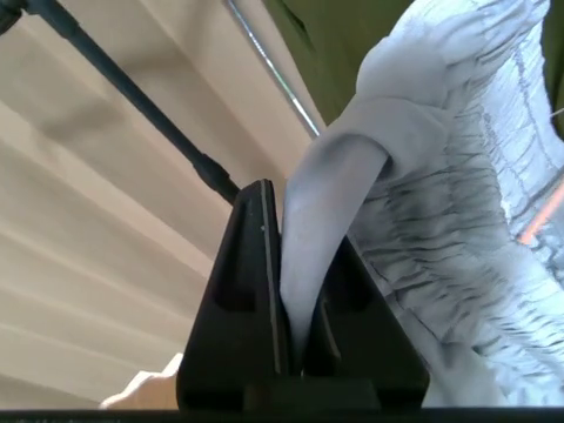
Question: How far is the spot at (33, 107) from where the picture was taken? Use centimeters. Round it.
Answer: about 57 centimeters

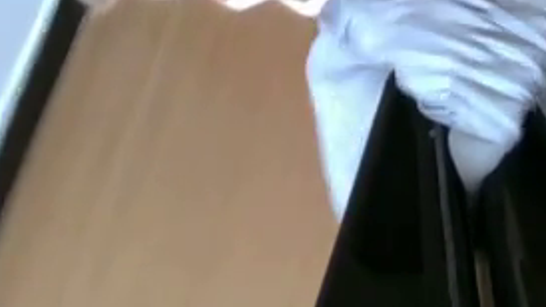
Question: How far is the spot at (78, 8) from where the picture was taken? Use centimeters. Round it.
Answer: about 161 centimeters

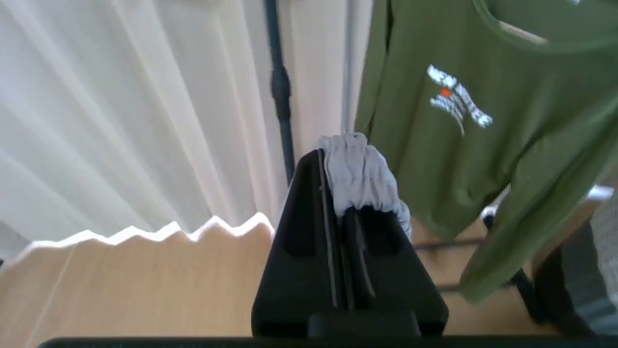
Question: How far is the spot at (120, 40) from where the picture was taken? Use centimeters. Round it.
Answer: about 63 centimeters

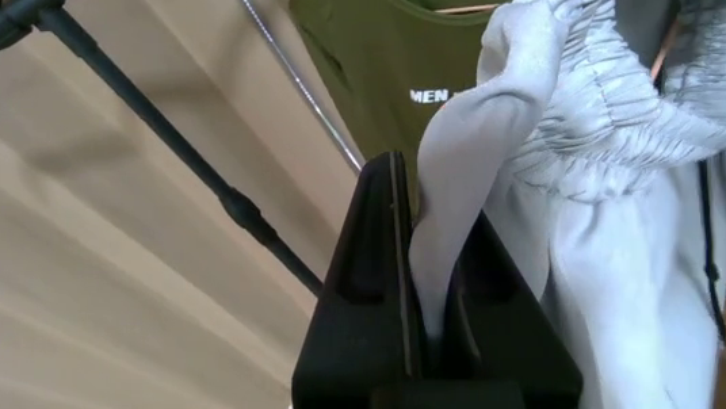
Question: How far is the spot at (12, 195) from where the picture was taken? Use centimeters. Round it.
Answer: about 64 centimeters

